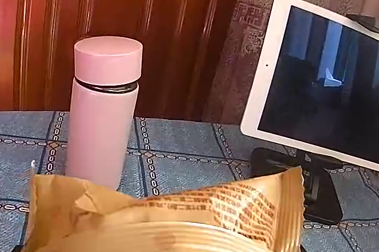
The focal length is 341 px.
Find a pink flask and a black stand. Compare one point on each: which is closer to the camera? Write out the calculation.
Pink flask: pixel (103, 111), depth ≈ 30.8 cm
Black stand: pixel (321, 194), depth ≈ 44.3 cm
Comparison: 30.8 < 44.3
Closer: pink flask
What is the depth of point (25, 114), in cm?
48.3
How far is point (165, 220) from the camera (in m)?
0.087
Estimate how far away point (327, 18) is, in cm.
32.0
